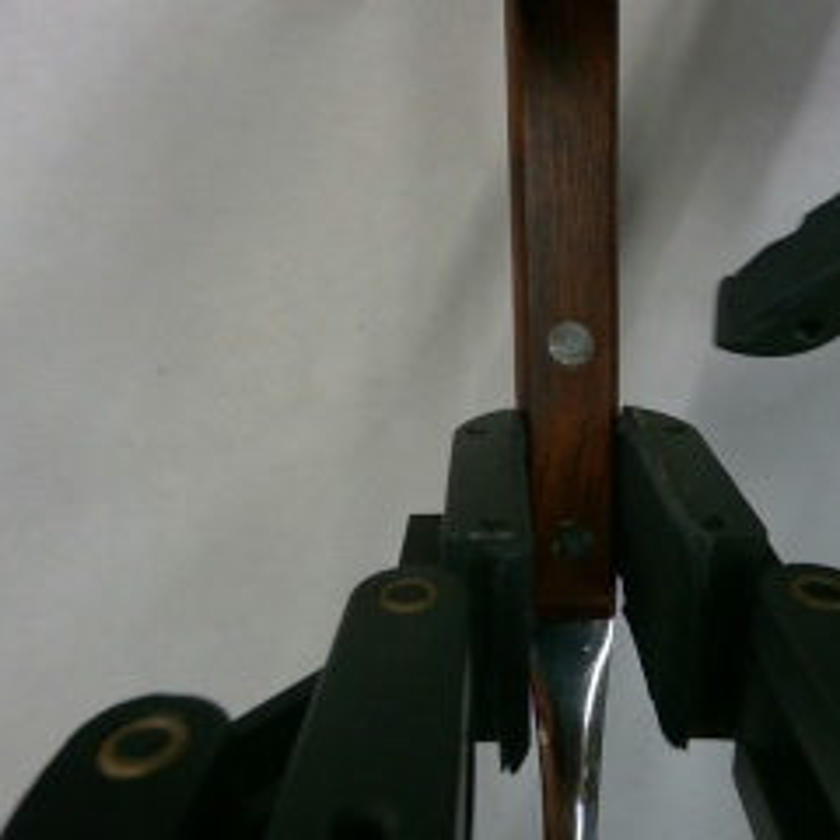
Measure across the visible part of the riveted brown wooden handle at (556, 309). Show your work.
Physical size ≈ 1.1 cm
Edges: (516, 309), (614, 309)
Apparent size = 614 - 516 = 98 px
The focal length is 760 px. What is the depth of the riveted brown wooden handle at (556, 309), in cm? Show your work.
Depth = focal length * physical size / apparent size = 760 * 1.1 / 98 = 8.5 cm
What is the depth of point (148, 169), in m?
0.14
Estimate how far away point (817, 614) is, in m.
0.06
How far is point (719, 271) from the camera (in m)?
0.15
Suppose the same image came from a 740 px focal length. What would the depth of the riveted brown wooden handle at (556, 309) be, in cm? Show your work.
Depth = focal length * physical size / apparent size = 740 * 1.1 / 98 = 8.3 cm
